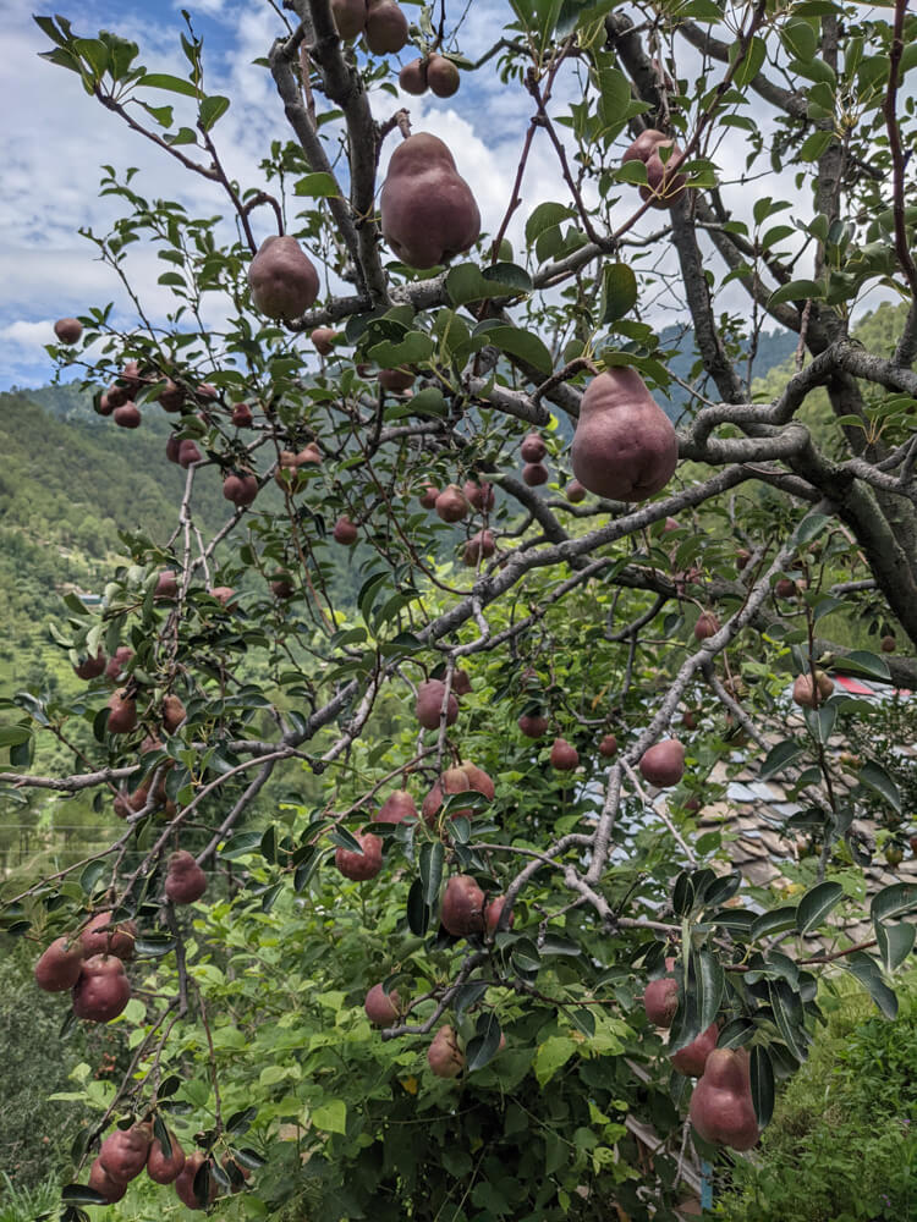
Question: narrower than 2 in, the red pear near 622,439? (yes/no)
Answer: No

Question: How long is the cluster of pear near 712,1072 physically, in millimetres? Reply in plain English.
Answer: The estimate for the length of the cluster of pear near 712,1072 is 151 mm.

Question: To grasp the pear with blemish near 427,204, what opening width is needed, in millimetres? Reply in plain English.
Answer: The real-world width of the pear with blemish near 427,204 is close to 69 mm.

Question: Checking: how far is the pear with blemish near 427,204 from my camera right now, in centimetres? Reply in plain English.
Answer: The z-distance from the camera to the pear with blemish near 427,204 is 60.9 cm.

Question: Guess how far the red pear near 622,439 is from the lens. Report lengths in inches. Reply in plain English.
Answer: The distance from the camera to the red pear near 622,439 is 23.2 in.

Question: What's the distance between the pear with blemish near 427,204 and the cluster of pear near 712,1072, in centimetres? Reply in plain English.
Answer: From the pear with blemish near 427,204 to the cluster of pear near 712,1072 it is 70.5 cm.

